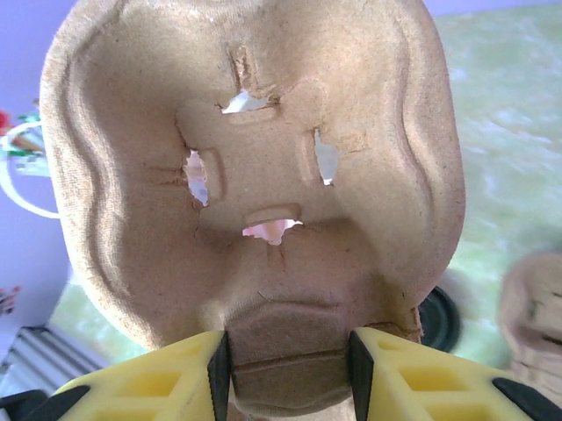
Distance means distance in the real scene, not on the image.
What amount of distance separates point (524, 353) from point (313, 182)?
1.024 ft

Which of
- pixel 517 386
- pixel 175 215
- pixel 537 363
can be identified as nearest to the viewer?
pixel 517 386

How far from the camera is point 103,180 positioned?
86mm

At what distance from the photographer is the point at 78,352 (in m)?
0.624

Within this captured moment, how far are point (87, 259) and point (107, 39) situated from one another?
5.5cm

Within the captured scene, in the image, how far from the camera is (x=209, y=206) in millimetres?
112

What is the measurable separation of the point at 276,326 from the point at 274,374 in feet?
0.043

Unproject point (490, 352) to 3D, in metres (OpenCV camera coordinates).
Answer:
(0.221, 0.151, 0.362)

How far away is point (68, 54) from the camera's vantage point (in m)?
0.081

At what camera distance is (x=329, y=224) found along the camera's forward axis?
0.113 metres

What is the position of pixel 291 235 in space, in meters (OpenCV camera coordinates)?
(0.002, 0.008, 0.111)

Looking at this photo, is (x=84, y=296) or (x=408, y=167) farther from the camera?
(x=84, y=296)

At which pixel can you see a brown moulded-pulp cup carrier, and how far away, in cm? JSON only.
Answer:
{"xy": [351, 228], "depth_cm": 10.9}

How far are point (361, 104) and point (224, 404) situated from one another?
0.087 meters

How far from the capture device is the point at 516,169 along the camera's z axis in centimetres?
41.5

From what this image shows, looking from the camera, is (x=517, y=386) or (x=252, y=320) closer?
(x=517, y=386)

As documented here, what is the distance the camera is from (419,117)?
0.086 meters

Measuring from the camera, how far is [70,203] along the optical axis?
8.4 centimetres
